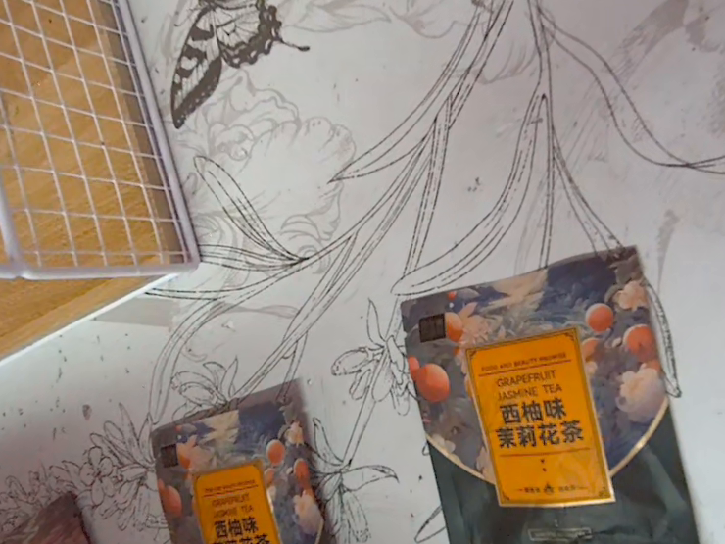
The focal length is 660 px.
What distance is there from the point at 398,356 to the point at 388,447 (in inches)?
1.23

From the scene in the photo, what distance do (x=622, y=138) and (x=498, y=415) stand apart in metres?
0.091

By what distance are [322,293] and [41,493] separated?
0.579ft

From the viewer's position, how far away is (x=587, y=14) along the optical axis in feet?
0.674

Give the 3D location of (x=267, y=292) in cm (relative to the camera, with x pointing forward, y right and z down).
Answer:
(25.8, -3.6, 0.7)

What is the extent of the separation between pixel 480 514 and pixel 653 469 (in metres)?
0.058

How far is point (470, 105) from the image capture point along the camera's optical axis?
0.222 m

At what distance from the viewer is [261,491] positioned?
9.99 inches

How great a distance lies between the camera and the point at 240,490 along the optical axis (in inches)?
10.18

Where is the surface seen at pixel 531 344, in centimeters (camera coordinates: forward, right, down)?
(21.2, 5.5, 2.2)

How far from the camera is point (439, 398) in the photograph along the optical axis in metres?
0.228

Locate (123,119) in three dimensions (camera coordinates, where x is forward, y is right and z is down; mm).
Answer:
(266, -94, -56)

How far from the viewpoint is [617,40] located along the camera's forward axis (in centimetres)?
20.2

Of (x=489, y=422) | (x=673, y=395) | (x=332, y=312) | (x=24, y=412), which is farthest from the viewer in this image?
(x=24, y=412)

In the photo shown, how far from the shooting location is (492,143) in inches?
8.63

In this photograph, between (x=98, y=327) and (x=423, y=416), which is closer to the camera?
(x=423, y=416)

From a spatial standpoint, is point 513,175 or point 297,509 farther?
point 297,509

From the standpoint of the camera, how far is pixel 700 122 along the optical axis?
0.631 feet

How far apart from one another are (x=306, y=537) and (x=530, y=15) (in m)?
0.188

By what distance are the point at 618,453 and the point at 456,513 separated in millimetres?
59

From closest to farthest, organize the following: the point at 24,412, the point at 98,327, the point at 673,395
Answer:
the point at 673,395 → the point at 98,327 → the point at 24,412

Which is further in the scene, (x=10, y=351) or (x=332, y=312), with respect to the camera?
(x=10, y=351)

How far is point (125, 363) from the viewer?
0.954ft
